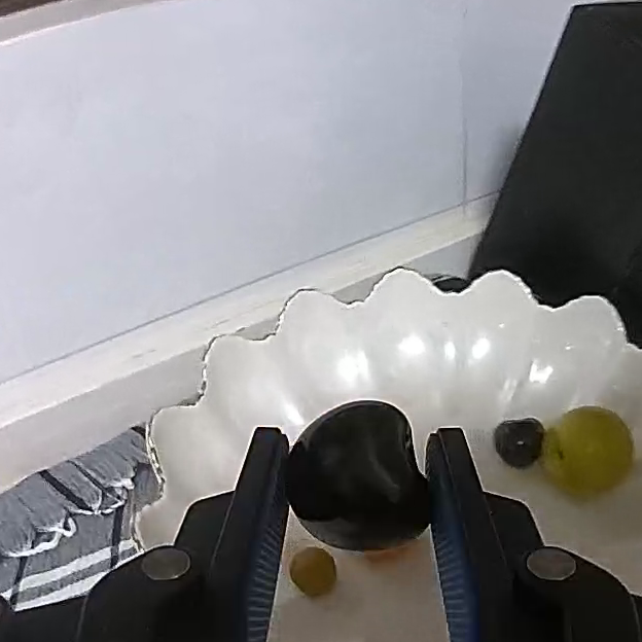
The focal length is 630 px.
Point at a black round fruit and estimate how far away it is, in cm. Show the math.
Position in the image: (360, 489)
Edges: (332, 410), (376, 551)
Apparent size = √((376 − 332)² + (551 − 410)²) = 148 px
Real size ≈ 2.8 cm
Depth = focal length × real size / apparent size = 630 × 2.8 / 148 = 11.9 cm
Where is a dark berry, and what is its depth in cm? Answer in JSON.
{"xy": [516, 442], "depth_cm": 32.3}
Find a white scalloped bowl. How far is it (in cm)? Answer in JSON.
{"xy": [448, 353], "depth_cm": 38.0}
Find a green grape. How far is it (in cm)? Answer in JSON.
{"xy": [589, 451], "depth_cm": 29.1}
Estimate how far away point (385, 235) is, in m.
0.456
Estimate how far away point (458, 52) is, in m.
0.417
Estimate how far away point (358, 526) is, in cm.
11.0
